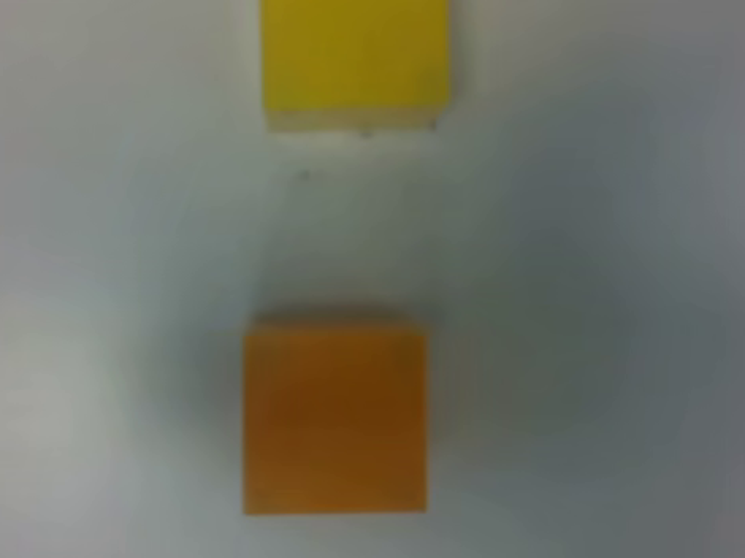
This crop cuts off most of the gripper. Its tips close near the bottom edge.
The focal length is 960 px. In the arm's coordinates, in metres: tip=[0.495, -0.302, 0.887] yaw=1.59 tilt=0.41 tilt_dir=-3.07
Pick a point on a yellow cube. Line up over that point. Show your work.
Yellow cube: pixel (352, 0)
Going straight down, the gripper lands at: (319, 462)
Gap right in the picture ≈ 0.006 m
Gap up in the picture ≈ 0.094 m
Picture right, in the arm's axes = (cos(yaw), sin(yaw)) = (cos(1.59), sin(1.59)) = (-0.019, 1.000)
Picture up, in the arm's axes = (-sin(yaw), cos(yaw)) = (-1.000, -0.019)
Move = gap right · picture right + gap up · picture up = 0.006 · (-0.019, 1.000) + 0.094 · (-1.000, -0.019) = (-0.094, 0.004) m
Target = tip + move = (0.495, -0.302) + (-0.094, 0.004) = (0.401, -0.298) m
Distance to move = √((-0.094)² + 0.004²) = 0.094 m
Lined up already (within 0.02 m)? 0.094 ≥ 0.02, so no
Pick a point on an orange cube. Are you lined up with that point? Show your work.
Orange cube: pixel (335, 390)
Going straight down, the gripper lands at: (319, 462)
Gap right in the picture ≈ 0.002 m
Gap up in the picture ≈ 0.014 m
Picture right, in the arm's axes = (cos(yaw), sin(yaw)) = (cos(1.59), sin(1.59)) = (-0.019, 1.000)
Picture up, in the arm's axes = (-sin(yaw), cos(yaw)) = (-1.000, -0.019)
Move = gap right · picture right + gap up · picture up = 0.002 · (-0.019, 1.000) + 0.014 · (-1.000, -0.019) = (-0.014, 0.002) m
Target = tip + move = (0.495, -0.302) + (-0.014, 0.002) = (0.481, -0.300) m
Distance to move = √((-0.014)² + 0.002²) = 0.014 m
Lined up (within 0.02 m)? 0.014 < 0.02, so yes
